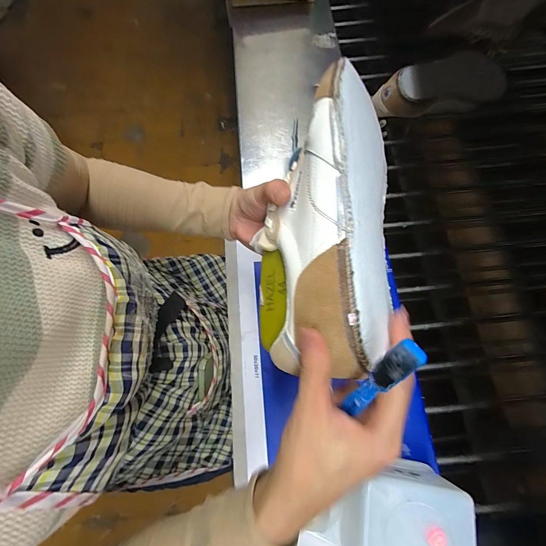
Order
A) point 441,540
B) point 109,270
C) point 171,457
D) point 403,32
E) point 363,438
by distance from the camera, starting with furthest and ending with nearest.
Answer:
point 403,32, point 171,457, point 441,540, point 109,270, point 363,438

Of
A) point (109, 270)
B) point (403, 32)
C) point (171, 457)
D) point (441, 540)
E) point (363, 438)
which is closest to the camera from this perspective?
point (363, 438)

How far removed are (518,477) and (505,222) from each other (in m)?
0.66

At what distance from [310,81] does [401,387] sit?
25.69 inches

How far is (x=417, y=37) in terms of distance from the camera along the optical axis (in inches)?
28.50

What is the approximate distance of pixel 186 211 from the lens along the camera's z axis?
34.0 centimetres

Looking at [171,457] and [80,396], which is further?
[171,457]

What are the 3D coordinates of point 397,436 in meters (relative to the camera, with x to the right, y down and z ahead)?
(0.076, 0.100, 0.180)

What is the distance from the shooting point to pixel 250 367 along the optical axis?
1.385 feet

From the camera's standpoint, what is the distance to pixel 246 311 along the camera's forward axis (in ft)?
1.47

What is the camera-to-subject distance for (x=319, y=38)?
26.30 inches

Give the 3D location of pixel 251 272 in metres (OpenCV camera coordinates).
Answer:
(-0.034, 0.000, 0.474)

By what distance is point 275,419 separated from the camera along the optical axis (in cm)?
39.7

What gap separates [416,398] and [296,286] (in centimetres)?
32.1

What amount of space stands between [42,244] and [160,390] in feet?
0.73

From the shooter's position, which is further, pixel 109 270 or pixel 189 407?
pixel 189 407

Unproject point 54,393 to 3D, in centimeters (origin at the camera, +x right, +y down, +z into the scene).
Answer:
(-13.9, 7.7, 18.7)

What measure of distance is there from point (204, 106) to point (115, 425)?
189.2 centimetres

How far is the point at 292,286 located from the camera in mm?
220

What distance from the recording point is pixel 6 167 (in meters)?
0.18

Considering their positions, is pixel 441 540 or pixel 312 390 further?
pixel 441 540

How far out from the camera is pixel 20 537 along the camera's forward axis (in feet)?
0.52

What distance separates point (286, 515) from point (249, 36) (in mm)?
910
